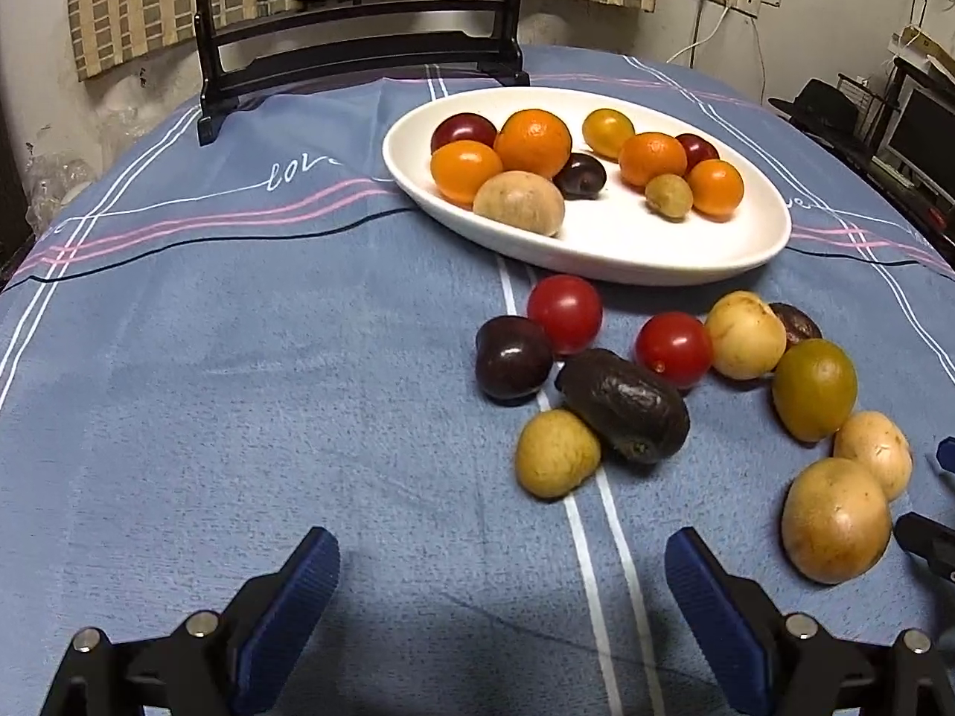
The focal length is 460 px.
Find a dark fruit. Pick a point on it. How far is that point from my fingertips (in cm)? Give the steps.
Where the fingertips would meet: at (499, 525), depth ≈ 13.1 cm
Dark fruit: at (514, 359), depth ≈ 15.4 cm
Ahead = object depth - fingertip depth = 15.4 - 13.1 = 2.3 cm
Right of the fingertips ≈ 0.5 cm
Down from the fingertips ≈ -5.1 cm
Total distance = √(ahead² + right² + down²) = √(2.3² + 0.5² + (-5.1)²) = 5.6 cm
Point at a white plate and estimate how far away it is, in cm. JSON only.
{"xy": [609, 237], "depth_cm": 23.0}
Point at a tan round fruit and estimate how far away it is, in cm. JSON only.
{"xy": [837, 526], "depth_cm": 11.3}
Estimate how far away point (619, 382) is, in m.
0.13
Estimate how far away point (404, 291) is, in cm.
19.9
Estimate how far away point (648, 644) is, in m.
0.12
